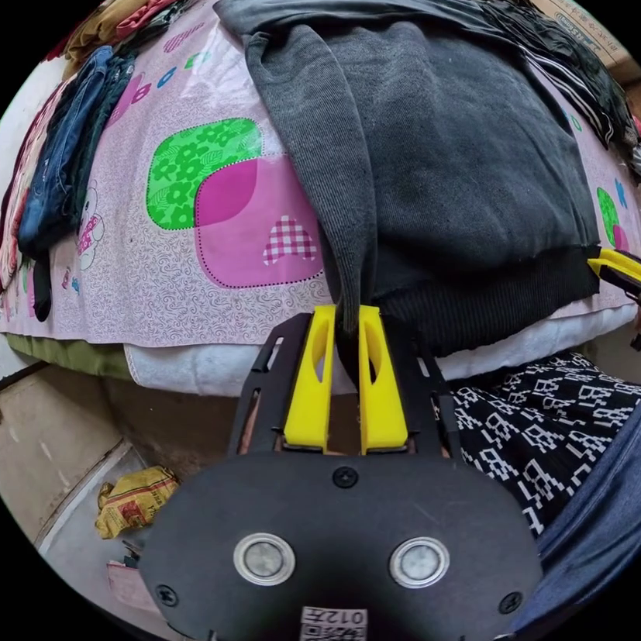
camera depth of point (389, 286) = 13.6 centimetres
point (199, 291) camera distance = 15.6 centimetres
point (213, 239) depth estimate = 15.0 centimetres
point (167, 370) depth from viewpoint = 17.2 centimetres
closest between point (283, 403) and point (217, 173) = Point (283, 403)
